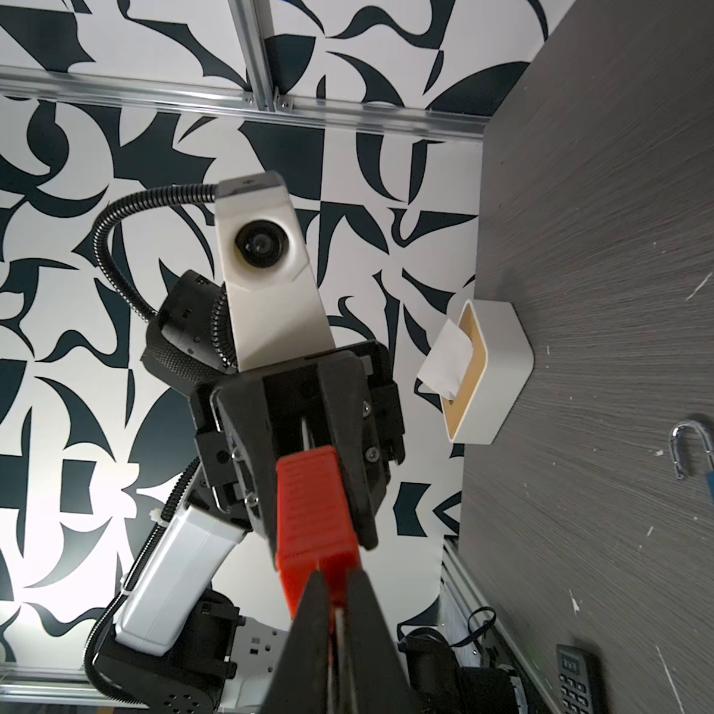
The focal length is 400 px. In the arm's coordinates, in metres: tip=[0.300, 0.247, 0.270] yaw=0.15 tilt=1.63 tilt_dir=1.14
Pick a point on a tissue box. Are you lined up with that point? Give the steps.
Tissue box: at (500, 368)
Going straight down, the gripper lands: right of the image
Error right in the image: about 0.109 m (measured parallel to the ground, though from here the point appears left of the landing spot)
Error up in the image: about 0.389 m
Image right, in the arm's axes = (cos(yaw), sin(yaw)) = (cos(0.15), sin(0.15)) = (0.989, 0.149)
Image up, in the arm's axes = (-sin(yaw), cos(yaw)) = (-0.149, 0.989)
Move = error right * image right + error up * image up = 0.109 * (0.989, 0.149) + 0.389 * (-0.149, 0.989) = (0.050, 0.401) m
Goal = tip + move = (0.300, 0.247) + (0.050, 0.401) = (0.350, 0.648) m
Distance to move = sqrt(0.050^2 + 0.401^2) = 0.404 m
Lined up (within 0.02 m)? 0.404 >= 0.02, so no
